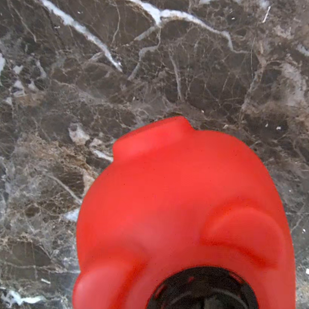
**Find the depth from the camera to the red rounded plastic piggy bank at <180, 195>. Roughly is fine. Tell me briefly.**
Depth: 9 cm.

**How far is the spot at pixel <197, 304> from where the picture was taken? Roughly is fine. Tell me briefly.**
8 cm from the camera.

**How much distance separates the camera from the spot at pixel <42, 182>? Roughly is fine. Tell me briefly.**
Close to 21 cm.

